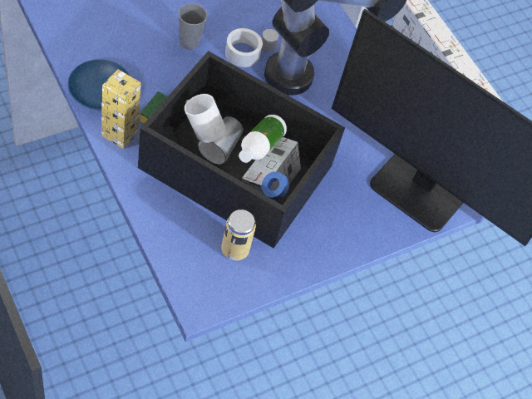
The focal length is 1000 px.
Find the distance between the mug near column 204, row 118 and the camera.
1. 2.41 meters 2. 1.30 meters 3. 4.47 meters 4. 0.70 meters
1. 2.41 meters
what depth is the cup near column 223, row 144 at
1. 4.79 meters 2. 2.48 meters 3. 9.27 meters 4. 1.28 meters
2. 2.48 meters
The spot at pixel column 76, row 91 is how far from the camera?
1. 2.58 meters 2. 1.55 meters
1. 2.58 meters
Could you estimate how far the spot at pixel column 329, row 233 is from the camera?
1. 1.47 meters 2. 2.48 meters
2. 2.48 meters
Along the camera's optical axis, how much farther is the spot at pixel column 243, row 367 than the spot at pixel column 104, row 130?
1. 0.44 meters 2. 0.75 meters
2. 0.75 meters
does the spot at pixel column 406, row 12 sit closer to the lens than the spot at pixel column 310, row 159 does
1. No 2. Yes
1. No
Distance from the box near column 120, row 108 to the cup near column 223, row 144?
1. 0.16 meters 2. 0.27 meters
2. 0.27 meters
